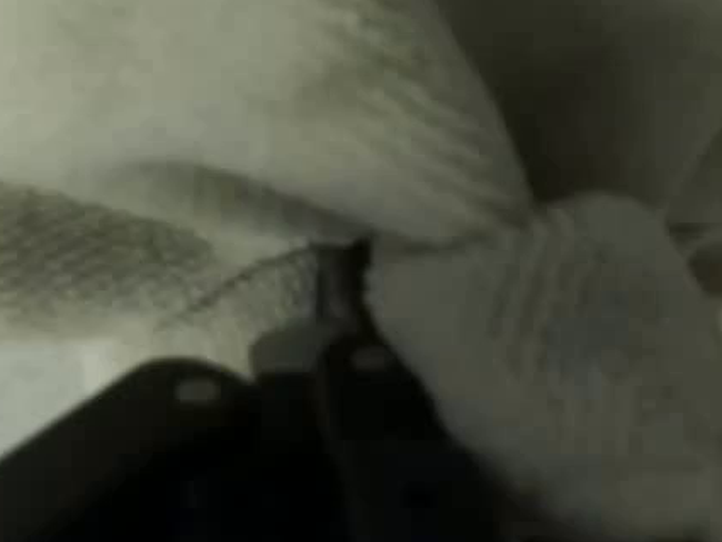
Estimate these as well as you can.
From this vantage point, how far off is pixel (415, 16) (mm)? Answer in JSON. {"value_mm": 125}
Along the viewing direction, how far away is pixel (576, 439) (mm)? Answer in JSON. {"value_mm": 115}
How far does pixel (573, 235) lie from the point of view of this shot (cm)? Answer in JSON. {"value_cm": 12.8}
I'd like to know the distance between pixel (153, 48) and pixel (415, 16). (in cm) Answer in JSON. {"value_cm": 2.8}
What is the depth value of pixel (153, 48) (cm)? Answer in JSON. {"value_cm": 12.9}
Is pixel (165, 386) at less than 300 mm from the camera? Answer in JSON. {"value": true}
